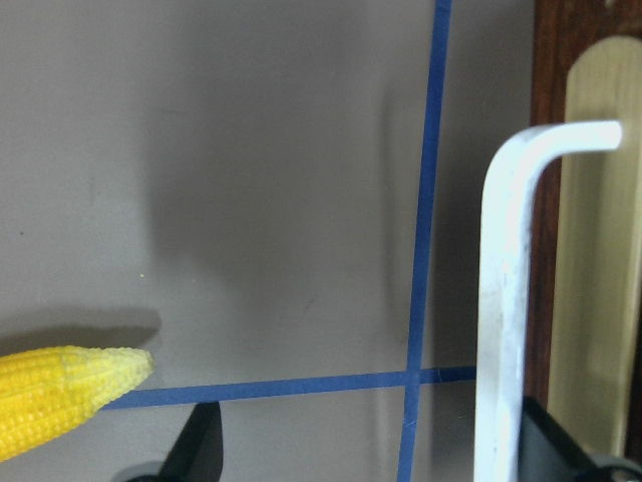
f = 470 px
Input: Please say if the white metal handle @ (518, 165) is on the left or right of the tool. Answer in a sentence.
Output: Relative to my fingers, the white metal handle @ (518, 165) is on my right.
